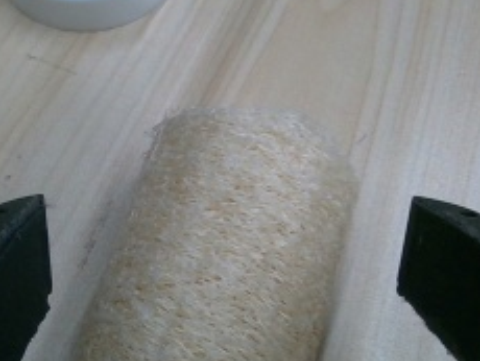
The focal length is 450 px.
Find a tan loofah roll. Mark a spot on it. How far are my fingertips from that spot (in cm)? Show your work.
Where the fingertips would meet: at (224, 222), depth ≈ 11.4 cm
Tan loofah roll: at (224, 276), depth ≈ 8.0 cm
Forward = object depth − fingertip depth = 8.0 − 11.4 = -3.4 cm
Right of the fingertips ≈ -0.3 cm
Down from the fingertips ≈ 0.7 cm
Total distance = √(forward² + right² + down²) = √((-3.4)² + (-0.3)² + 0.7²) = 3.5 cm
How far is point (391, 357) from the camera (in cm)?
12.2
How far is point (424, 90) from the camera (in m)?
0.151
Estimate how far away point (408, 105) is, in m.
0.149
